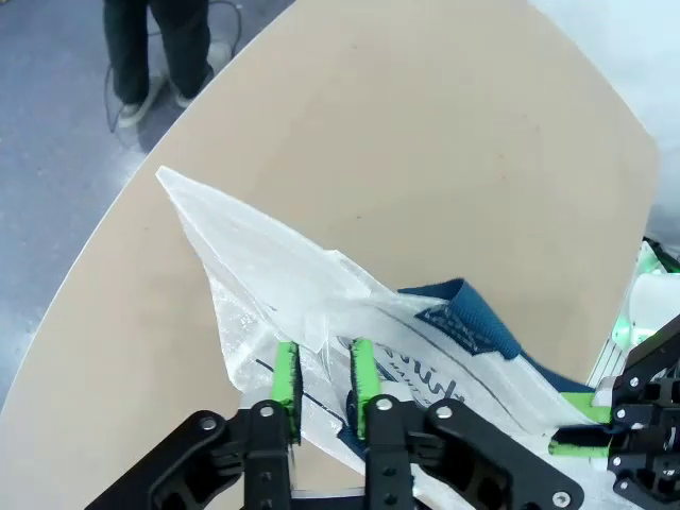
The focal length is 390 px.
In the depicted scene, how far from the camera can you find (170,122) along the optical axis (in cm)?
116.7

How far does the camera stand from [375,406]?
0.106 m

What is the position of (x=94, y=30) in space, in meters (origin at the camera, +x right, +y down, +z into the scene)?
(-0.997, -0.934, 1.135)

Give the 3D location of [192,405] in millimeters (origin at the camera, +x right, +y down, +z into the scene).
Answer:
(-143, 141, 339)

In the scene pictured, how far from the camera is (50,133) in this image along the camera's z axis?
3.570 ft

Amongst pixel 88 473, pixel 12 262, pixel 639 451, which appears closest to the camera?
pixel 639 451

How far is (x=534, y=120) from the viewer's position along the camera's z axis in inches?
16.99

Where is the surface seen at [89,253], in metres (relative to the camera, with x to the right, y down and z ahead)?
(-0.244, -0.007, 0.322)

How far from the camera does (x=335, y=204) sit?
37.4 centimetres

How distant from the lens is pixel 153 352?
33.4 centimetres

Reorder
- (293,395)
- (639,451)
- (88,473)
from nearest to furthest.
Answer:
(293,395) < (639,451) < (88,473)

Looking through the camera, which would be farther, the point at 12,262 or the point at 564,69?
the point at 12,262

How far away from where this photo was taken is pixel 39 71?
1.084 m

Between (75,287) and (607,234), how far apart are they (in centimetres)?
65.8

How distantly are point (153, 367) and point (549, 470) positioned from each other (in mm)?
351

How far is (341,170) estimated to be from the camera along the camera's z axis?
0.376 meters

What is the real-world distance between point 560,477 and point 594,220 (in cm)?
49.6

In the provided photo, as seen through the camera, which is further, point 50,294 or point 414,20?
point 50,294

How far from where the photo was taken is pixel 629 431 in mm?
150

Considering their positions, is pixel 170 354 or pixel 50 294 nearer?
pixel 170 354

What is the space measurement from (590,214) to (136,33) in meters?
1.133

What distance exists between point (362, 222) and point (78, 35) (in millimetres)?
1590

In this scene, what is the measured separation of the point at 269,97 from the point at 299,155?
0.070 metres
